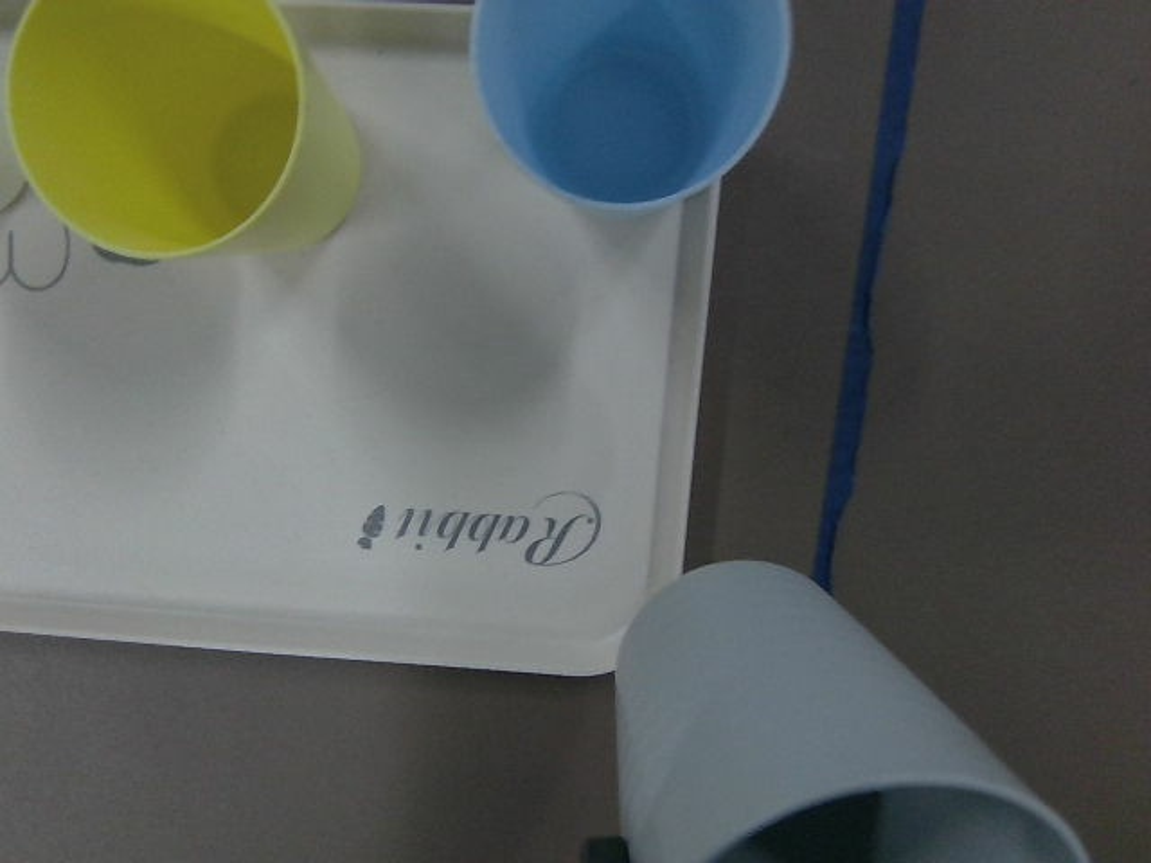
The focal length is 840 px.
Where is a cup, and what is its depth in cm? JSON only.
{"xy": [624, 103], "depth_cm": 27.7}
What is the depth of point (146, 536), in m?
0.306
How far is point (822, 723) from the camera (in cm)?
14.1
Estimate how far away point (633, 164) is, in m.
0.281
